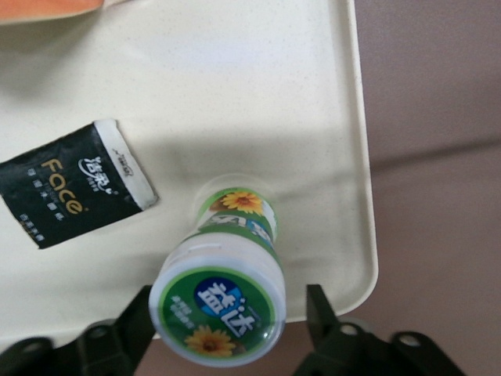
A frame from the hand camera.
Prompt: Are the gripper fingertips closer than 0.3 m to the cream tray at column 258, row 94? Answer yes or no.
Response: Yes

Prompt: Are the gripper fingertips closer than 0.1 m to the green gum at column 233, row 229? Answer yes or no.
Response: Yes

